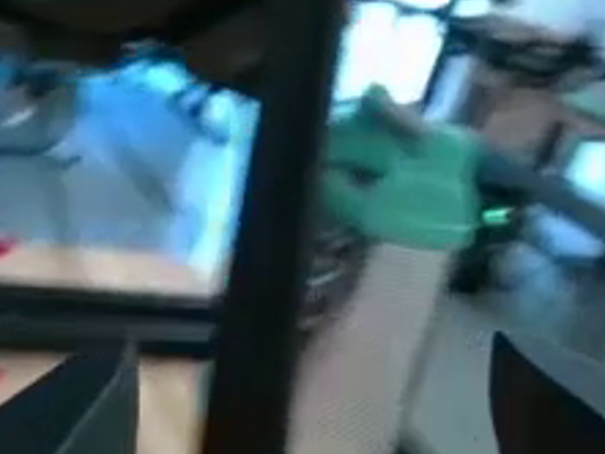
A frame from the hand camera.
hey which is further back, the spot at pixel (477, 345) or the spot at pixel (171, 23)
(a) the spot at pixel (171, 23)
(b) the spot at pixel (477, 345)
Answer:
b
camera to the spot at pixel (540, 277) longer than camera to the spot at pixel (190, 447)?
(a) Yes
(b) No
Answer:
a
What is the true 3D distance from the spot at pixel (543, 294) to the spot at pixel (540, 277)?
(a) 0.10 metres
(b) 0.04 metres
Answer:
a
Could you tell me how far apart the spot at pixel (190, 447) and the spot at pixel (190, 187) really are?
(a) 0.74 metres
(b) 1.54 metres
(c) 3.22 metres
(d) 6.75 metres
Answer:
c
